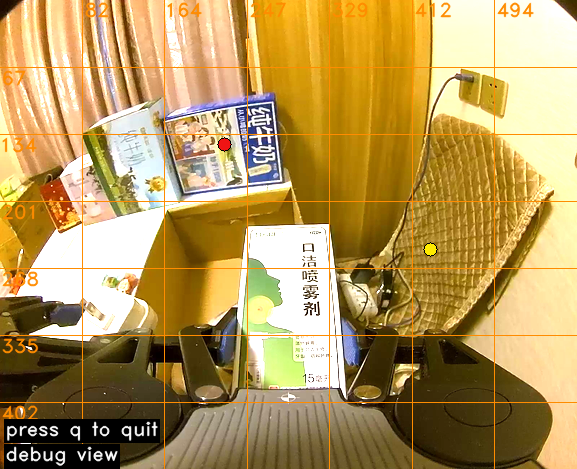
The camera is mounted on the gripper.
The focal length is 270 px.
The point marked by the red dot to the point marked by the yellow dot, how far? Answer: about 24.3 in
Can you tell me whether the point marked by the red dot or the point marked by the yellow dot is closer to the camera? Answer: the point marked by the red dot
